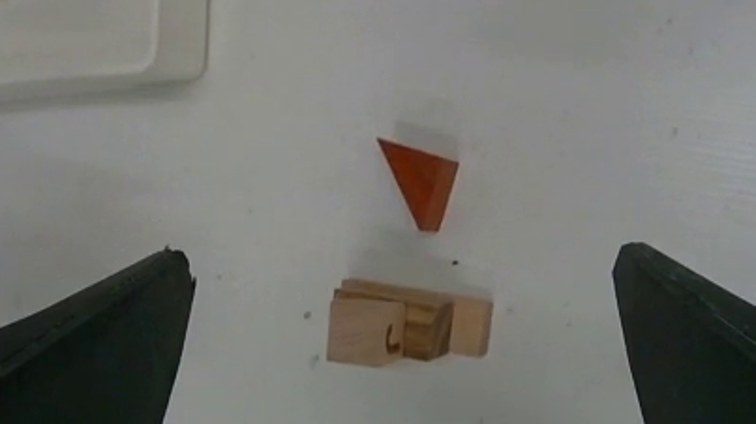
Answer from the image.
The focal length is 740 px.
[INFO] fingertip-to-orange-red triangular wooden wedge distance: 25.6 cm
